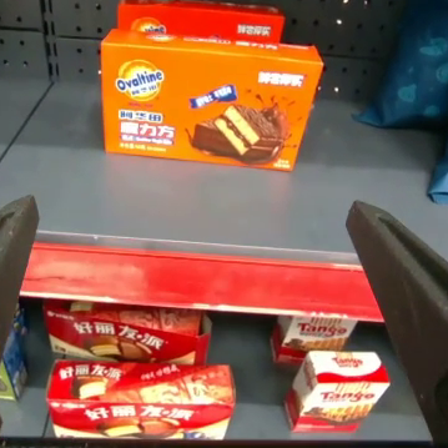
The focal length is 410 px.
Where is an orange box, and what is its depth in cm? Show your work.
Position in the image: (209, 97)
Edges: (103, 91), (311, 109)
Apparent span = √((311 − 103)² + (109 − 91)²) = 209 px
True span ≈ 15.6 cm
Depth = focal length × true span / apparent span = 410 × 15.6 / 209 = 30.6 cm
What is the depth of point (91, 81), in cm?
45.0
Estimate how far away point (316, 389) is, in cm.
50.0
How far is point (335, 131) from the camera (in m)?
0.402
